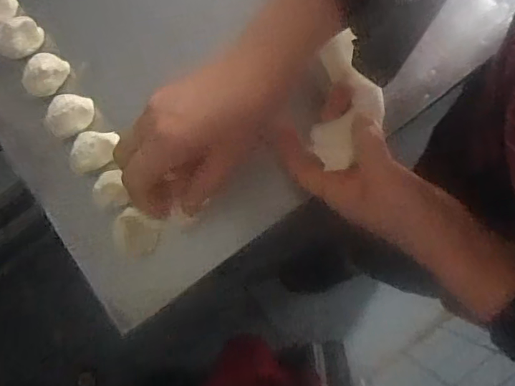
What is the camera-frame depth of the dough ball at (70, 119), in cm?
40.8
